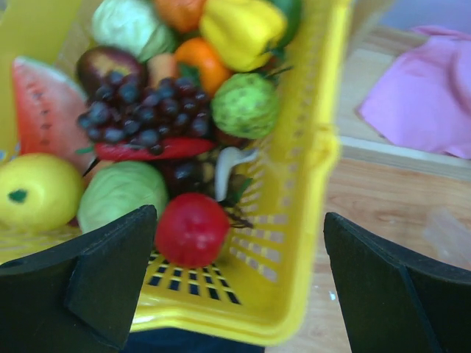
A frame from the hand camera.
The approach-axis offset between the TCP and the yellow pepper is 23 cm.
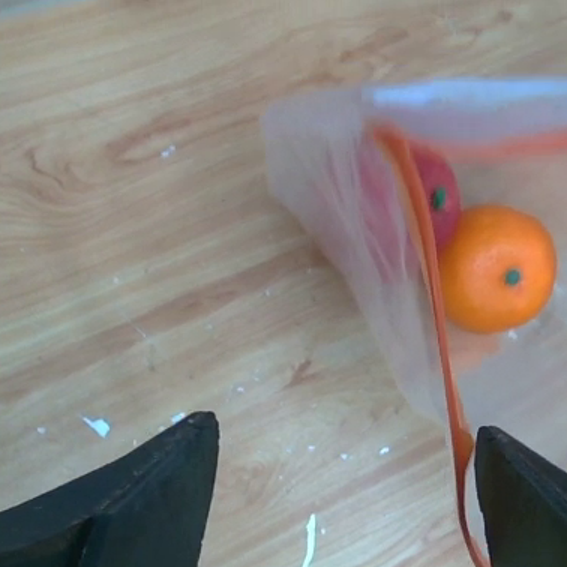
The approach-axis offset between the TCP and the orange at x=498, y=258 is 17 cm.
